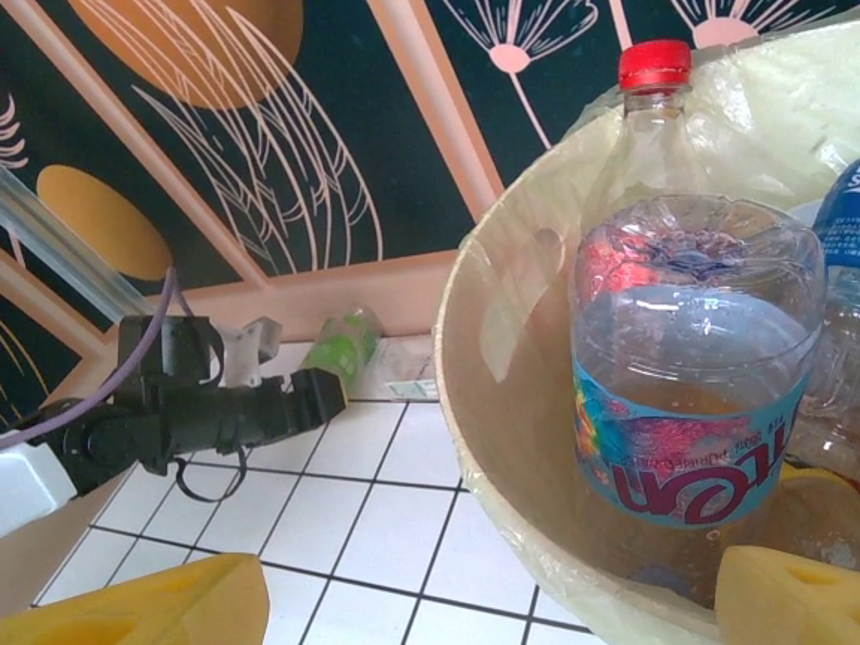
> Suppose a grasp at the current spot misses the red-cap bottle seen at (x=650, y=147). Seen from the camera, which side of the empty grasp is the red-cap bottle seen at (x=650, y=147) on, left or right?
Right.
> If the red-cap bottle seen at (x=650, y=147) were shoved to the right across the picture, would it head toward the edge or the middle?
The edge.
